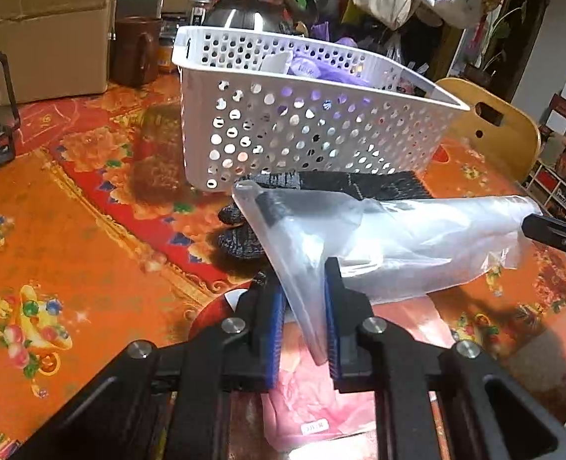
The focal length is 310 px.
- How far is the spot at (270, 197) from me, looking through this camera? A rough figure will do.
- 141 mm
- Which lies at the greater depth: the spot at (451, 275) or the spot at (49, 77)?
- the spot at (49, 77)
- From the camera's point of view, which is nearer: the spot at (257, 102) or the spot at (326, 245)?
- the spot at (326, 245)
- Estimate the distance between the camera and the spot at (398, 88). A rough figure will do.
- 369 mm
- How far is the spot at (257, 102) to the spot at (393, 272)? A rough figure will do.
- 147 mm
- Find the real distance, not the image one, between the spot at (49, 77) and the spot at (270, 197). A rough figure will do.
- 445 mm
